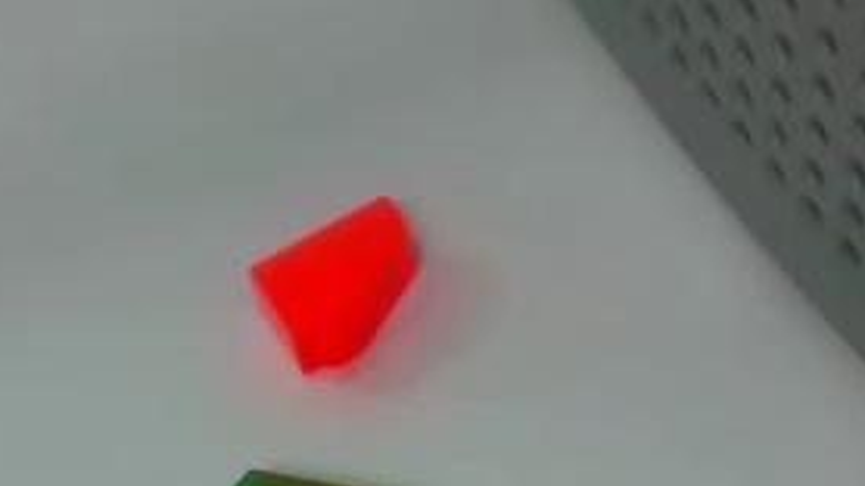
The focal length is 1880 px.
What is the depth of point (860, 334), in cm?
33.1
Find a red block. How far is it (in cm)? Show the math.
Position in the image: (334, 288)
Opposite edges: (278, 326), (415, 252)
Size in the image = sqrt((415 - 278)^2 + (326 - 252)^2) = 156 px
Real size ≈ 3.1 cm
Depth = focal length * real size / size in the image = 1880 * 3.1 / 156 = 37.4 cm
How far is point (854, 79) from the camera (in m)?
0.283
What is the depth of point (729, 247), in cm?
36.3
